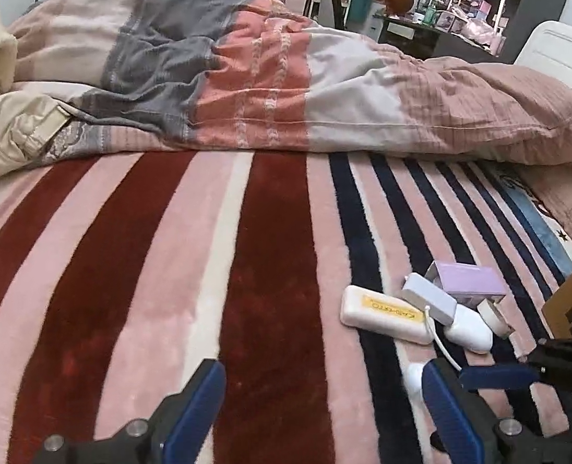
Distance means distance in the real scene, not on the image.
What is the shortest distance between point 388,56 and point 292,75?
213 millimetres

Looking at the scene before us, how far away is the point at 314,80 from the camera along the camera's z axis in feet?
1.44

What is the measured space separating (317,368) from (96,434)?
0.16m

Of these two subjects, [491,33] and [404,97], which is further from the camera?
[491,33]

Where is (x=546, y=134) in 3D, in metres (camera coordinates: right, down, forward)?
(0.470, -0.207, 0.431)

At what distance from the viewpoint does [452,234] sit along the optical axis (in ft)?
1.21

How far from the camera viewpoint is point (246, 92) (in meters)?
0.41

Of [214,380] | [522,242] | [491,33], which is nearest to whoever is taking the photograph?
[214,380]

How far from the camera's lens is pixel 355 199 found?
0.38 m

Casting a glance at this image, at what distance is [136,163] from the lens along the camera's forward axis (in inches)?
14.42

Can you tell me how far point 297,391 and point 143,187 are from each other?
26.8 cm

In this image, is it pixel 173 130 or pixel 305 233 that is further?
pixel 173 130

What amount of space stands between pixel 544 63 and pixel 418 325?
1448 mm

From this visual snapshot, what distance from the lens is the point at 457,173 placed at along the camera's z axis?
526 mm

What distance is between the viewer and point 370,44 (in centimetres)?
57.9

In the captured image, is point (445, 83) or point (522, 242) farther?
point (445, 83)

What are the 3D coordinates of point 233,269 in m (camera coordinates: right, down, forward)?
(-0.044, 0.031, 0.264)

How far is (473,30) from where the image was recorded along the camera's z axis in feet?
3.85

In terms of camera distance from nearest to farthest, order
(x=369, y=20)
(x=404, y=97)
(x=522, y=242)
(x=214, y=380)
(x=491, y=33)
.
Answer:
(x=214, y=380)
(x=522, y=242)
(x=404, y=97)
(x=491, y=33)
(x=369, y=20)

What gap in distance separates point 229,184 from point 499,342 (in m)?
0.33

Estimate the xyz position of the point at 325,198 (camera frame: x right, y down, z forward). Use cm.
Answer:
(4.5, -3.9, 37.3)

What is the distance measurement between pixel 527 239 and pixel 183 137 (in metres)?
0.54

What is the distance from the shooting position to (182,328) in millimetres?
214
